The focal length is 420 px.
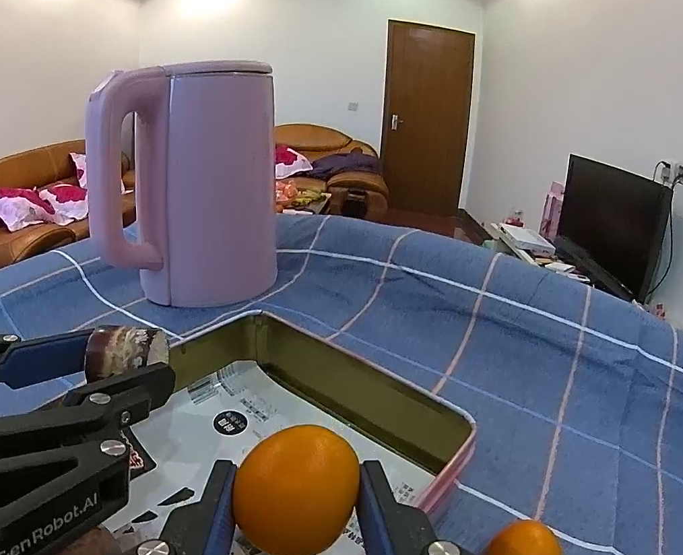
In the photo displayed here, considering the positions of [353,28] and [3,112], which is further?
[353,28]

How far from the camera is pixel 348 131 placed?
4.02m

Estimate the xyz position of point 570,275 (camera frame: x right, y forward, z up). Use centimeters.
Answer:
(98.5, 159.2, 5.4)

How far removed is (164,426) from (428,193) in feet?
14.04

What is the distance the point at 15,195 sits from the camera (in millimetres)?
1695

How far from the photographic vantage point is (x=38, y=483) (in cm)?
6.7

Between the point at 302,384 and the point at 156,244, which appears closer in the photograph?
the point at 302,384

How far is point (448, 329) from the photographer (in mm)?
321

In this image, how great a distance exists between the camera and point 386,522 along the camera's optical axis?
78 mm

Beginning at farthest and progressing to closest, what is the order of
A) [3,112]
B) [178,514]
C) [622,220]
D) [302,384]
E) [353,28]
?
[353,28]
[3,112]
[622,220]
[302,384]
[178,514]

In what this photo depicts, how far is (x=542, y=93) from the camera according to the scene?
240.5 cm

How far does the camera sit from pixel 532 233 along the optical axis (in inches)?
82.51

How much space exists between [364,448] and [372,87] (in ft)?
13.78

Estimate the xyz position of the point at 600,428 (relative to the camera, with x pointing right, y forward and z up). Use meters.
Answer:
(0.185, 0.235, -0.093)

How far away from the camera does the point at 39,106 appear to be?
2.43 meters

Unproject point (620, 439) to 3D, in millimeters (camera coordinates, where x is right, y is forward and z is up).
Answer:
(200, 226, -98)

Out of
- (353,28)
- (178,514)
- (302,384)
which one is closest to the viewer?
(178,514)

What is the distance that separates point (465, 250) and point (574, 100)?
7.622 ft

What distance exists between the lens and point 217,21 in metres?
3.62

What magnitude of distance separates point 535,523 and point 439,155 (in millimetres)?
4303

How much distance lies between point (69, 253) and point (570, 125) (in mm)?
2525

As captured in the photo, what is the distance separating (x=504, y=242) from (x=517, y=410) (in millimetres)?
2052
